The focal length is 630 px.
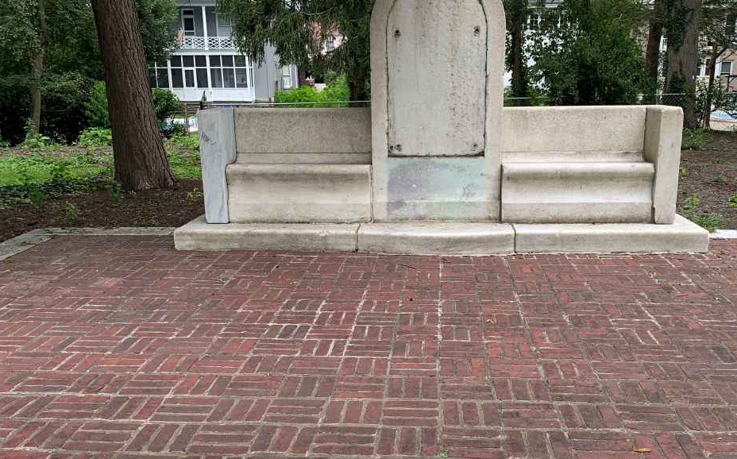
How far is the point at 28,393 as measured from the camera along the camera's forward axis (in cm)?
355

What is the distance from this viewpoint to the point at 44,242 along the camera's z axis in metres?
6.76

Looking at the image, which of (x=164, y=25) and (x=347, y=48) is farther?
(x=164, y=25)

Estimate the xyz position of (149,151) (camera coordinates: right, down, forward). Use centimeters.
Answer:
(-312, -112, 923)

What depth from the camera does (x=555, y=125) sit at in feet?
20.8

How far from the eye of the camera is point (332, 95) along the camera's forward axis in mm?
26229

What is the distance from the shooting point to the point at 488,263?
18.6 ft

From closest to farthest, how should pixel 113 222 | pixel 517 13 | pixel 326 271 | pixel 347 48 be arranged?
pixel 326 271 < pixel 113 222 < pixel 347 48 < pixel 517 13

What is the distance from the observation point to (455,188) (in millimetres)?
6246

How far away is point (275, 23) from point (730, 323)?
12800mm

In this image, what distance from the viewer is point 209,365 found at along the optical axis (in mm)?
3815

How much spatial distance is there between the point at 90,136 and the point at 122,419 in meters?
16.7

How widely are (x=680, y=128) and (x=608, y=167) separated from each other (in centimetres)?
73

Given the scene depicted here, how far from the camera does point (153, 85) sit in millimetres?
41636

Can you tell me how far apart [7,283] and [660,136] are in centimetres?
590

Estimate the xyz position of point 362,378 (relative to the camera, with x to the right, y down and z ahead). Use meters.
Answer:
(-0.03, 0.84, 3.60)

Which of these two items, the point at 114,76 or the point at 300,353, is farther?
the point at 114,76

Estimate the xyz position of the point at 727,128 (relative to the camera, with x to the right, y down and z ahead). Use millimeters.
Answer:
(13193, -3720, 22690)

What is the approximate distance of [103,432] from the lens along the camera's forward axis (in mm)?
3135

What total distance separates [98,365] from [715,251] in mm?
5300

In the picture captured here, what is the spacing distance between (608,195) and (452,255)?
163 centimetres

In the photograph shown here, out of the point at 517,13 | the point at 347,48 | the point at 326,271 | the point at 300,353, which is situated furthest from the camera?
the point at 517,13

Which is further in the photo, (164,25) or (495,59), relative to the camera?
(164,25)
